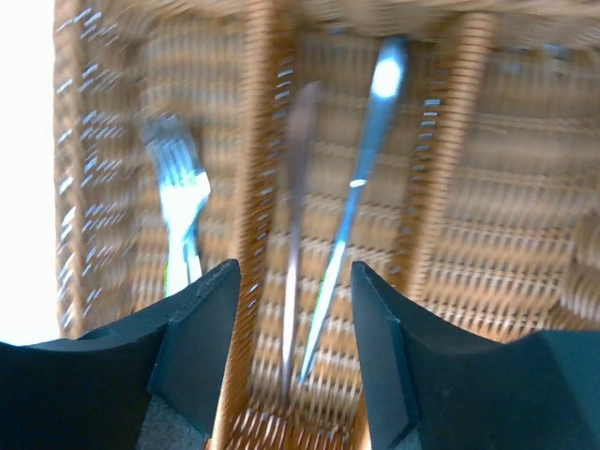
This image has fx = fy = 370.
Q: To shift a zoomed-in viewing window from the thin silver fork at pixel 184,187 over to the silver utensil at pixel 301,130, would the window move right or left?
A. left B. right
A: B
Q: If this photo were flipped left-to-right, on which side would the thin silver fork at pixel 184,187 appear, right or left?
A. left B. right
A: B
